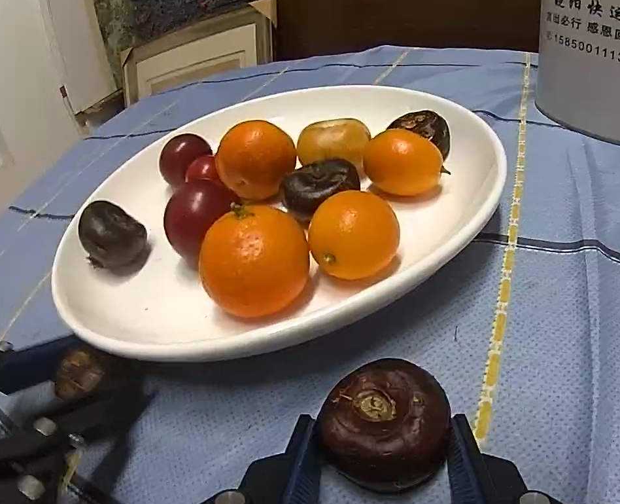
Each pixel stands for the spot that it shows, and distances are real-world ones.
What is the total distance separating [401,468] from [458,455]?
1.7 cm

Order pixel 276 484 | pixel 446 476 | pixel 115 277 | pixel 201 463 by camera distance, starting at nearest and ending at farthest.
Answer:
pixel 276 484 < pixel 446 476 < pixel 201 463 < pixel 115 277

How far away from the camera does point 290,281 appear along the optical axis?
0.149 metres

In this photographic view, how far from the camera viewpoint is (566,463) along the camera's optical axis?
9.4 cm

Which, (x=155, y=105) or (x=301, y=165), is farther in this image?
(x=155, y=105)

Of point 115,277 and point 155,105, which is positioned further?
point 155,105

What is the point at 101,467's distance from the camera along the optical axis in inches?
5.36

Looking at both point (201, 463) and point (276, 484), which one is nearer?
point (276, 484)

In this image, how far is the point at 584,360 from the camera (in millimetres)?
120

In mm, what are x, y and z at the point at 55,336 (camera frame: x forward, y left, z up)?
(211, 161, -42)

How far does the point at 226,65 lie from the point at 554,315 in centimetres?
125.1

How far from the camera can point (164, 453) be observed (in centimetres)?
13.5

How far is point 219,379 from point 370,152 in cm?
13.1

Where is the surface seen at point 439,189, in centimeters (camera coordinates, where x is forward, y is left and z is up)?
(20.7, -6.8, 3.5)

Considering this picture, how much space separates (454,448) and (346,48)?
45.34 inches

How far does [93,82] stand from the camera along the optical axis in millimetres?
1274

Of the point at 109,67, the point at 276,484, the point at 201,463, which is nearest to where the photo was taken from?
the point at 276,484

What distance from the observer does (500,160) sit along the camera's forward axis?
170 millimetres

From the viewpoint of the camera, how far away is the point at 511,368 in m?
0.128

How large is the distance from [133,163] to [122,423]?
197 millimetres

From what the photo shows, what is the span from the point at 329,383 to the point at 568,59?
0.295 metres

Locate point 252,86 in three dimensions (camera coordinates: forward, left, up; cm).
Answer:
(50.7, 8.4, 22.3)

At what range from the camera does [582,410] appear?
10.6cm
